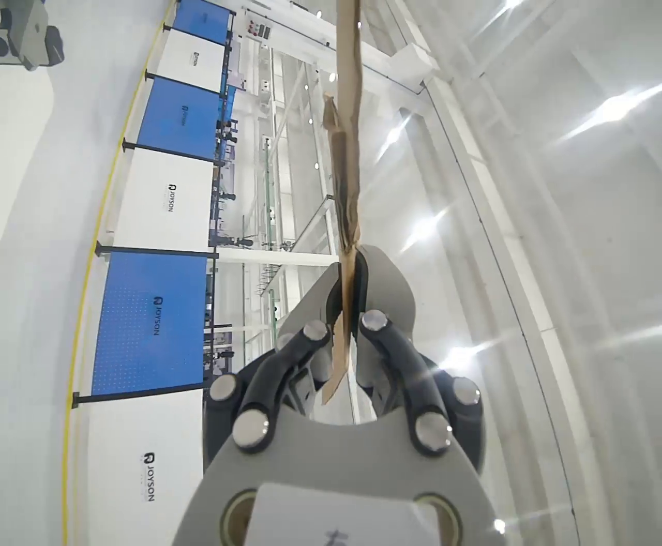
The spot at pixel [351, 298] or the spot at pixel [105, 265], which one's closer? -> spot at pixel [351, 298]
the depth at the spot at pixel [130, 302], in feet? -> 8.3
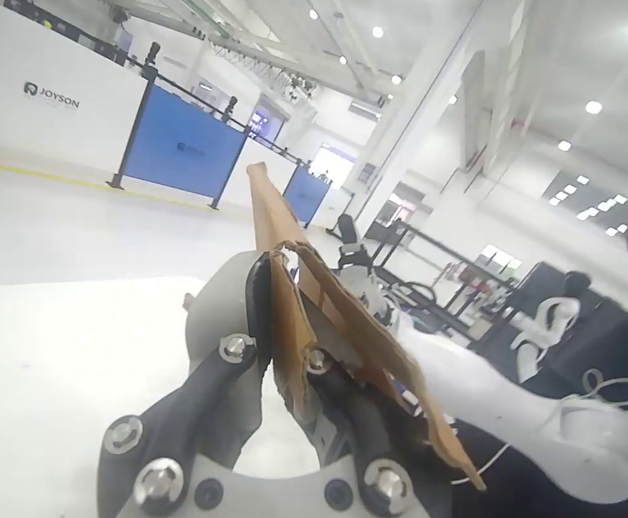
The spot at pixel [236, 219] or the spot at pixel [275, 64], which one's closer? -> spot at pixel [236, 219]
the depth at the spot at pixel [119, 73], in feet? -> 8.2
